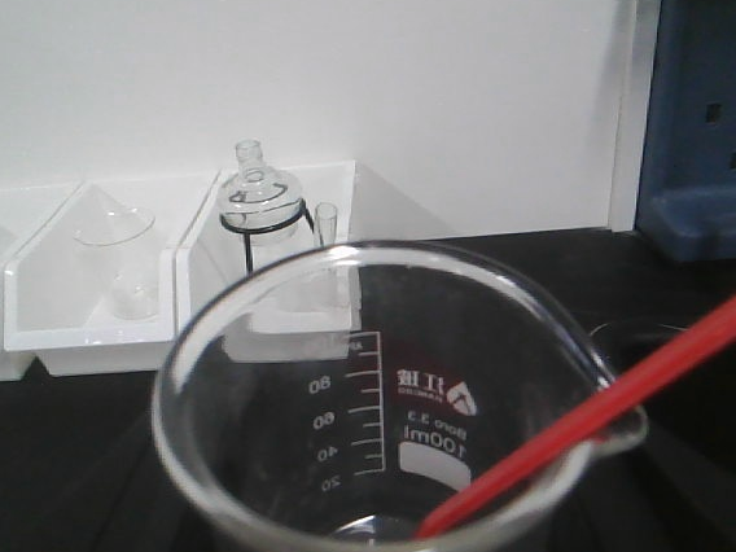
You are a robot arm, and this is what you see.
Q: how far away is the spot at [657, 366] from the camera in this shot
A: The estimated depth of the spot at [657, 366] from the camera is 8.1 centimeters.
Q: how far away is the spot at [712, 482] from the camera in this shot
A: The estimated depth of the spot at [712, 482] from the camera is 7.8 centimeters.
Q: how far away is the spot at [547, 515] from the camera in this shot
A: The estimated depth of the spot at [547, 515] from the camera is 8.0 centimeters.
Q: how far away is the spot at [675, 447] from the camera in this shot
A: The estimated depth of the spot at [675, 447] from the camera is 8.7 centimeters.
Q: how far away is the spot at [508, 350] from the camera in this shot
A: The estimated depth of the spot at [508, 350] from the camera is 11.0 centimeters.
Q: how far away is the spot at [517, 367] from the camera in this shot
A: The estimated depth of the spot at [517, 367] from the camera is 10.9 centimeters.
